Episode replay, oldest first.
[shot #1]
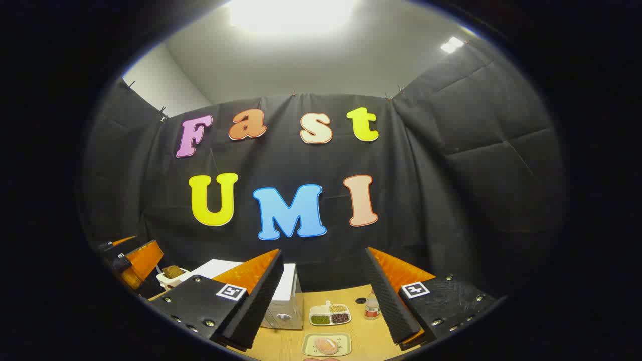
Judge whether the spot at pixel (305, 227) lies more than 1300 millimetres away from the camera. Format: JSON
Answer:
{"estimate": false}
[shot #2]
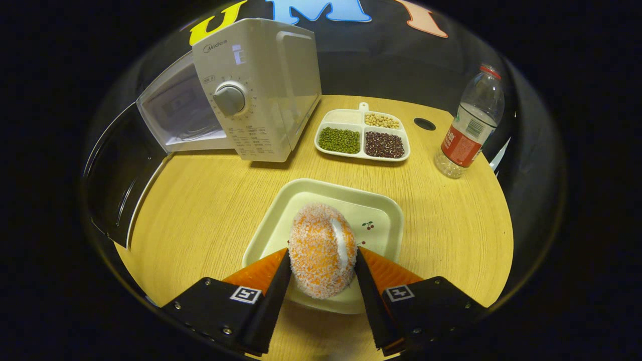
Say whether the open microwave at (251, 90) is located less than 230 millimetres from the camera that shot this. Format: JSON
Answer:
{"estimate": true}
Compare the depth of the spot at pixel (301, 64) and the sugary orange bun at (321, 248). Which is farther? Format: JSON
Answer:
{"estimate": "spot at pixel (301, 64)"}
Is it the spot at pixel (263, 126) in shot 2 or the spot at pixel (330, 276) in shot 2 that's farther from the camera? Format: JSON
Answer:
{"estimate": "spot at pixel (263, 126) in shot 2"}
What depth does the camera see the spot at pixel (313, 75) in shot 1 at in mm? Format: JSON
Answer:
{"estimate_mm": 1793}
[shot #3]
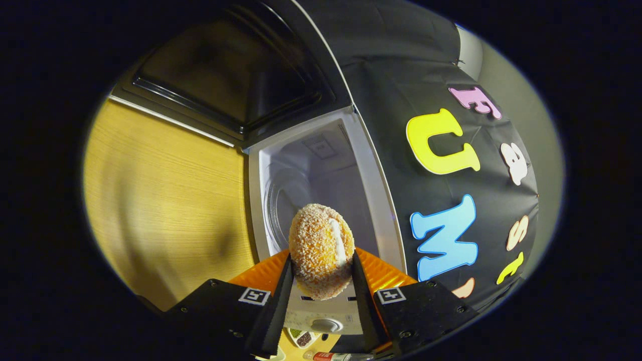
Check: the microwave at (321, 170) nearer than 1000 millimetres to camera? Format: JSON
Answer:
{"estimate": true}
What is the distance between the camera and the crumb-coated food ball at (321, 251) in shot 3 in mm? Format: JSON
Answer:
{"estimate_mm": 112}
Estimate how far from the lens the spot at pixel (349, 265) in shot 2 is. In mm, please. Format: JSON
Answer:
{"estimate_mm": 114}
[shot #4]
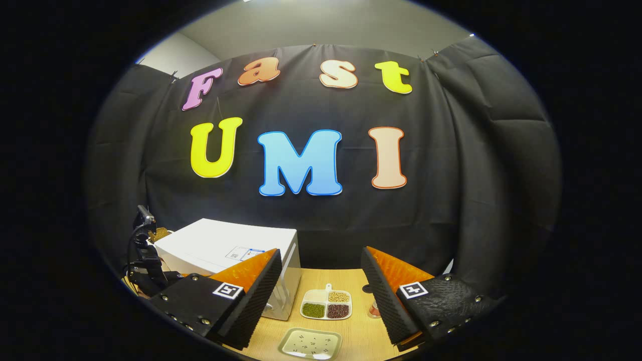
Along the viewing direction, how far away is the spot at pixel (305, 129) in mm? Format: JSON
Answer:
{"estimate_mm": 614}
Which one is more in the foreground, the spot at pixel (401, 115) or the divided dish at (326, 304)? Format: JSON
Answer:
{"estimate": "divided dish at (326, 304)"}
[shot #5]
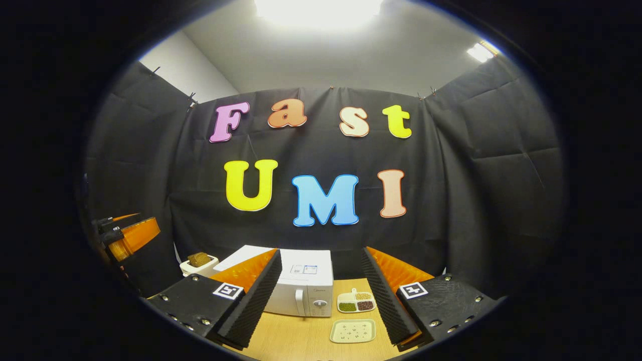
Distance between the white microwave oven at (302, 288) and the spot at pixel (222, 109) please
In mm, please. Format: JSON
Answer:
{"estimate_mm": 1221}
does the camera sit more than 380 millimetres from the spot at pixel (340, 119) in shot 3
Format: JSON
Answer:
{"estimate": false}
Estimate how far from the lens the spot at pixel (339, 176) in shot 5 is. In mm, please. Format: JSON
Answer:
{"estimate_mm": 834}
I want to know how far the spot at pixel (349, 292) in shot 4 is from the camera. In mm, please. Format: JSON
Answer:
{"estimate_mm": 430}
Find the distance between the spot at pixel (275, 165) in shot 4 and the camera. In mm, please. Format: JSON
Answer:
{"estimate_mm": 620}
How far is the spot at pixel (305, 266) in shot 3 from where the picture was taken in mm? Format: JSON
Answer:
{"estimate_mm": 106}
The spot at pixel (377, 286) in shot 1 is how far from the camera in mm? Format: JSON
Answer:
{"estimate_mm": 95}
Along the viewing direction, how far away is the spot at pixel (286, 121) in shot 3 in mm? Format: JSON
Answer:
{"estimate_mm": 249}
